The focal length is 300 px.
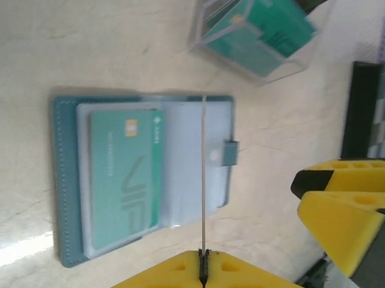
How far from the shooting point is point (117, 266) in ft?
0.705

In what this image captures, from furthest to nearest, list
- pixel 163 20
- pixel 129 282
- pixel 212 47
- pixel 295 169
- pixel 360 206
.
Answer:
pixel 295 169 → pixel 212 47 → pixel 163 20 → pixel 360 206 → pixel 129 282

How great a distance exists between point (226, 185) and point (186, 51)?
12.3cm

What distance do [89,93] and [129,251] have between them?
118 mm

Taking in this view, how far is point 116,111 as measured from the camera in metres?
0.181

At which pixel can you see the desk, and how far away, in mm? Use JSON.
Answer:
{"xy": [24, 48], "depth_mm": 152}

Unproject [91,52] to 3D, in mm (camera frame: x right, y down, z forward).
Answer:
(-58, -53, 177)

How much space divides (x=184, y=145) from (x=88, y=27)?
0.100 meters

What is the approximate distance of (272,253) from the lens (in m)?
0.388

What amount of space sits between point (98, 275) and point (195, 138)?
121 millimetres

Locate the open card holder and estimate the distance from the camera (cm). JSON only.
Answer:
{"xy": [58, 186], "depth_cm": 16.7}

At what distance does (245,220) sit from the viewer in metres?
0.326

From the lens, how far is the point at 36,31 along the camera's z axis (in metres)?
0.155

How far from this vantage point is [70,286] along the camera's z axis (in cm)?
19.1

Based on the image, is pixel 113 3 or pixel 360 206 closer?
pixel 360 206

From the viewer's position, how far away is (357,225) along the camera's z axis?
127 mm

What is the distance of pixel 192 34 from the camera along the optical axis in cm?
22.8

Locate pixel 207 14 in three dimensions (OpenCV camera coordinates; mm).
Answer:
(12, -99, 231)

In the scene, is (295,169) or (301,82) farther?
(295,169)
